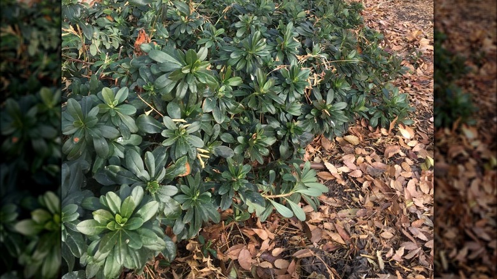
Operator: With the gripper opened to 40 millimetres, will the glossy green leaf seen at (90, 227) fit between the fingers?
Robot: yes
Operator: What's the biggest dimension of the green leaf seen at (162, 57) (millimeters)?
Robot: 62 millimetres
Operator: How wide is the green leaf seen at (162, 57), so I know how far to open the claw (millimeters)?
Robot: 20 millimetres
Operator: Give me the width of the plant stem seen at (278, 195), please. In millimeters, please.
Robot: 4 millimetres
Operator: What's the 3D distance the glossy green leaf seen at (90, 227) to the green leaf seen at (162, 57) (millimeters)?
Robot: 336 millimetres
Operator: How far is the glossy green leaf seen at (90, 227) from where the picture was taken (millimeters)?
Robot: 743 millimetres
